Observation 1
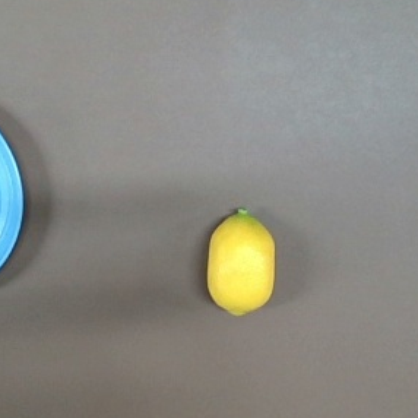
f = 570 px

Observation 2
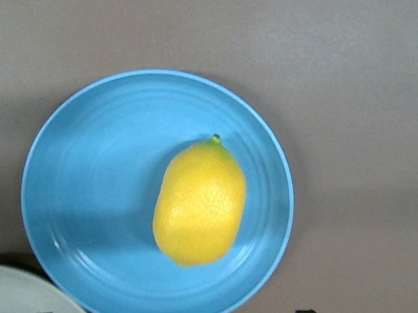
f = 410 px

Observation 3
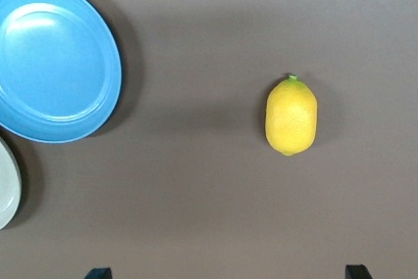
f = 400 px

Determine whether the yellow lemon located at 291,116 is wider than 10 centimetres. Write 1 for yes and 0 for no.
0

